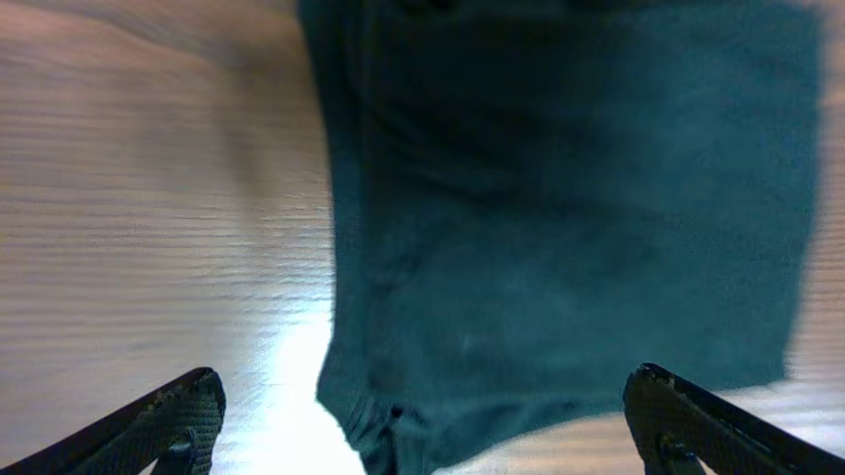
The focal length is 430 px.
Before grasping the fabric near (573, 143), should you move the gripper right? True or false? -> true
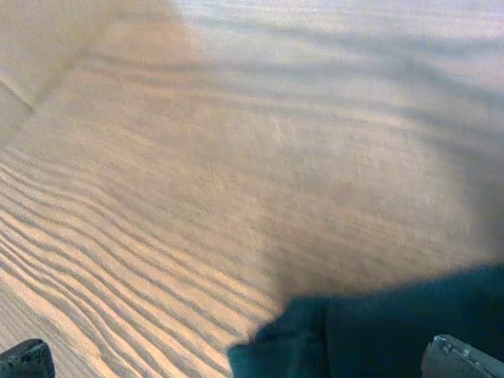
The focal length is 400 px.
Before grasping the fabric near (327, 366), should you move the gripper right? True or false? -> true
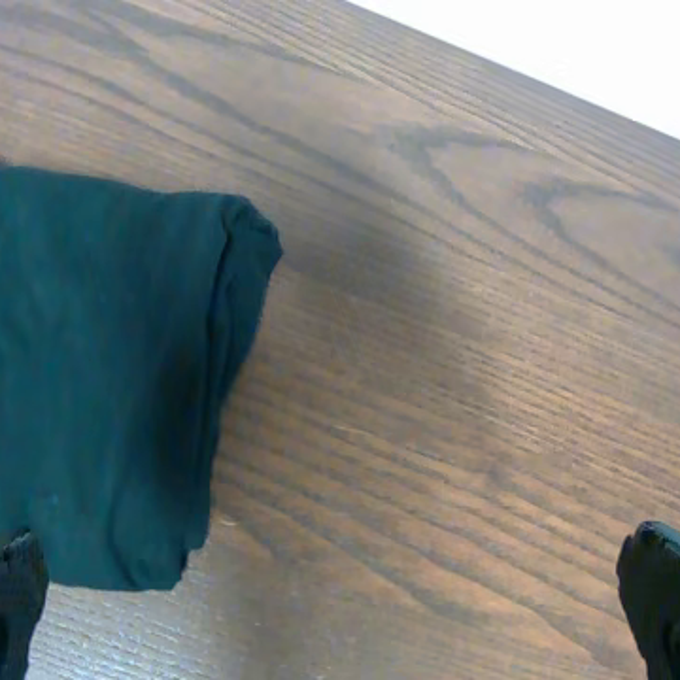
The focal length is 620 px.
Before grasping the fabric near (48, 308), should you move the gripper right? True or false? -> false
